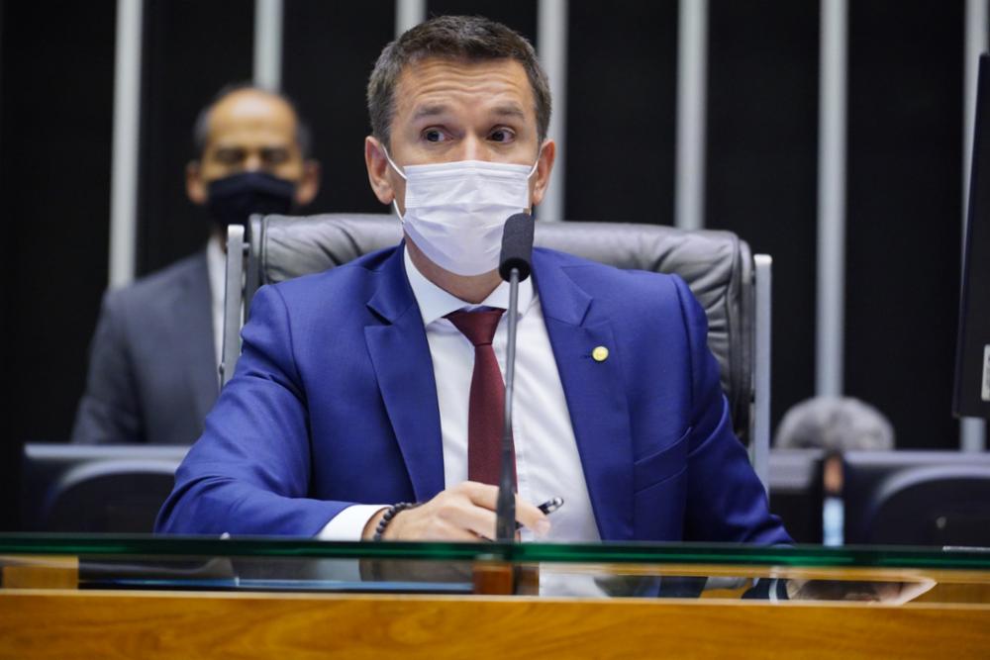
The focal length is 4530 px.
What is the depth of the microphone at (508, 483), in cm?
429.4
